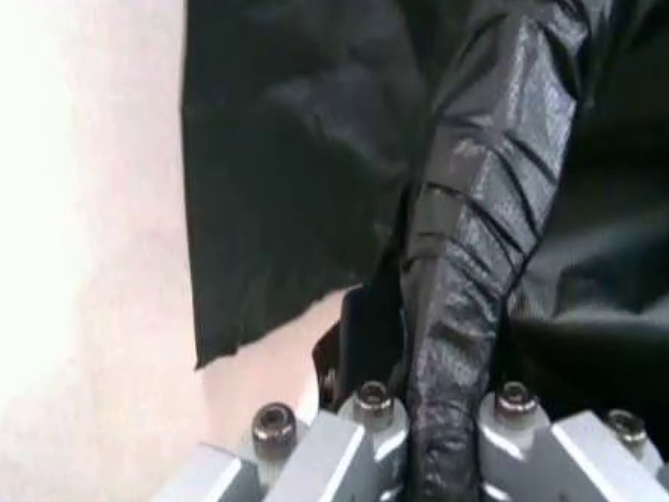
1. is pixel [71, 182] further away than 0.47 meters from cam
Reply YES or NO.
NO.
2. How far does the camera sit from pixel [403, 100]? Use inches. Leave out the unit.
12.4
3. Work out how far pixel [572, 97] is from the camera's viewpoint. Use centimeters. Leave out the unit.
10.8
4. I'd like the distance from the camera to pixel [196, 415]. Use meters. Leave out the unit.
0.380
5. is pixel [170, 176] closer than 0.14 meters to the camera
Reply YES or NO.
NO.
